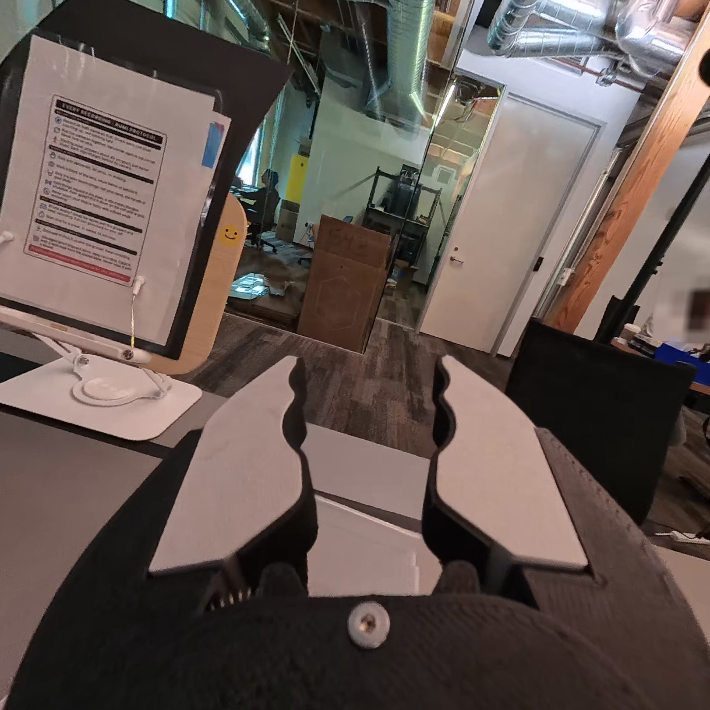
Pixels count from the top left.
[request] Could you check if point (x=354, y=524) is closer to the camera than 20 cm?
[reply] No
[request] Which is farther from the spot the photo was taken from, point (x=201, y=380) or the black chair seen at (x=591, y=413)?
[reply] Point (x=201, y=380)
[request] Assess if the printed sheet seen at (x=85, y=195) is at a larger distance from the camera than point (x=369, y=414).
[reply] No
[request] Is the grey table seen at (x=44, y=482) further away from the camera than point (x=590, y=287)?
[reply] No
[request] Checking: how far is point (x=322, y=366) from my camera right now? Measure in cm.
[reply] 258 cm
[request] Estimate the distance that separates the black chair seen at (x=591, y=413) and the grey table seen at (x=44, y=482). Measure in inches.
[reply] 37 in
